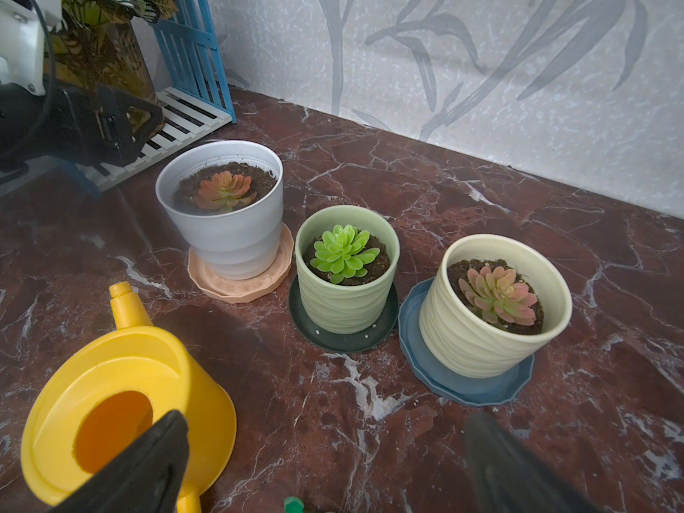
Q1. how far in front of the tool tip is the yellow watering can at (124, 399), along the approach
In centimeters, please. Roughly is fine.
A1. 6 centimeters.

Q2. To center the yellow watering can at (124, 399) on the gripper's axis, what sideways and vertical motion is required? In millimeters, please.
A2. Left 131 millimeters; down 71 millimeters.

